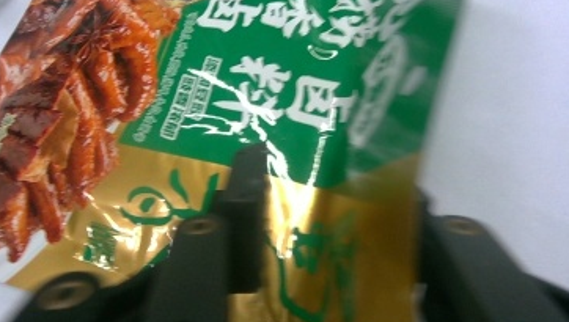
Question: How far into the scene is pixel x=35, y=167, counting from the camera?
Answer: approximately 13.4 centimeters

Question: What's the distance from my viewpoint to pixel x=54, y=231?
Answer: approximately 12.7 centimeters

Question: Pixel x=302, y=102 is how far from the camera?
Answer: approximately 12.3 centimeters

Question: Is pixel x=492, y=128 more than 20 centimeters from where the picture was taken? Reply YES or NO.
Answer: NO

